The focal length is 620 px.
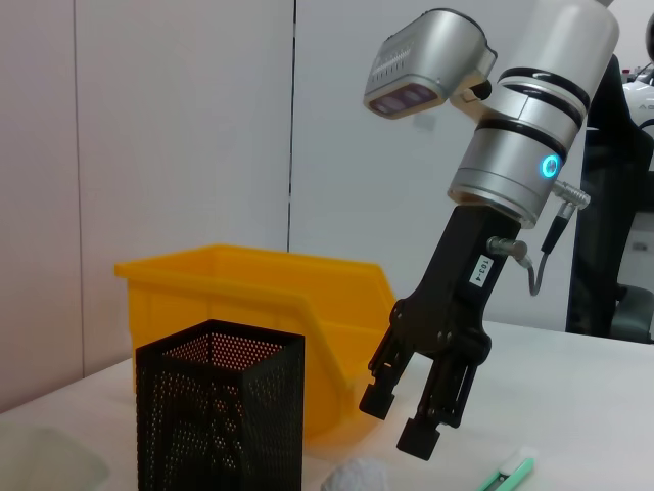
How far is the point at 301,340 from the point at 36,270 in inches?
11.38

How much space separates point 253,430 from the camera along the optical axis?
12.94 inches

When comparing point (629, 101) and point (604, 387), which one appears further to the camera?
point (629, 101)

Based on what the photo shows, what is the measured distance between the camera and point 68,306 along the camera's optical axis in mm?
573

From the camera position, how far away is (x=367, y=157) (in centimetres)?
87.1

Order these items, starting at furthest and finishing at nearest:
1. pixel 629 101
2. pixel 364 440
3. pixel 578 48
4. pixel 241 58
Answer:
1. pixel 629 101
2. pixel 241 58
3. pixel 364 440
4. pixel 578 48

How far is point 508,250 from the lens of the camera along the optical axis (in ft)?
1.171

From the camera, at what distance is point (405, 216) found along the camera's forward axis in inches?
34.04

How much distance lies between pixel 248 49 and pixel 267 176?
168mm

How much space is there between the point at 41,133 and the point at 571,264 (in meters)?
0.629

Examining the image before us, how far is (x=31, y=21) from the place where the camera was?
50.7cm

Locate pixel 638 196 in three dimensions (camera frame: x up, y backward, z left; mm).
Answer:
(116, -1426, -721)

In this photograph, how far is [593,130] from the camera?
150.2cm

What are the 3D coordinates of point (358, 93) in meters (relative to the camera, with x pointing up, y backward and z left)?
(0.214, -0.863, -0.053)

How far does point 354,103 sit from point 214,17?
9.20 inches

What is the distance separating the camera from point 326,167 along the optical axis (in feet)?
2.935

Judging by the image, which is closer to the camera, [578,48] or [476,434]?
[578,48]

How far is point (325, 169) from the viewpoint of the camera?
0.896 meters

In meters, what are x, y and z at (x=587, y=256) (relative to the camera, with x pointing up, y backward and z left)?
(-0.019, -1.465, -0.623)

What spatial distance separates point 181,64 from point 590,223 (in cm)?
113.5

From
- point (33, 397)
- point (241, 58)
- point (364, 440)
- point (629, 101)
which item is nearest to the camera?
point (364, 440)

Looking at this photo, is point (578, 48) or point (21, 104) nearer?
point (578, 48)

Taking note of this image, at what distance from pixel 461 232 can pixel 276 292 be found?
0.465 feet
